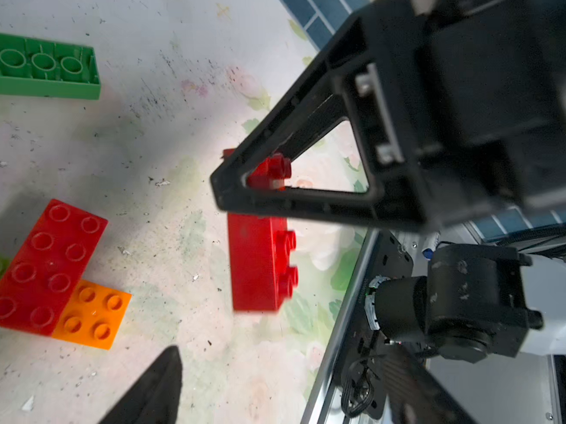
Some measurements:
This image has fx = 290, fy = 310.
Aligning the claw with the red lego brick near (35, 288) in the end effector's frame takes 5.0 in left and 1.0 in down.
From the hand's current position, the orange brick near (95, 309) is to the left.
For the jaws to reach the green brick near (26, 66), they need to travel 6.6 in left, 2.6 in up and 5.5 in forward.
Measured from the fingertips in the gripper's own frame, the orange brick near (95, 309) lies 4.5 in left, 2.2 in down and 2.5 in forward.
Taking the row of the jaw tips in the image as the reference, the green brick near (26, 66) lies above it.
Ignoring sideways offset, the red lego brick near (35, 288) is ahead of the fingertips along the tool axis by 1.9 in.
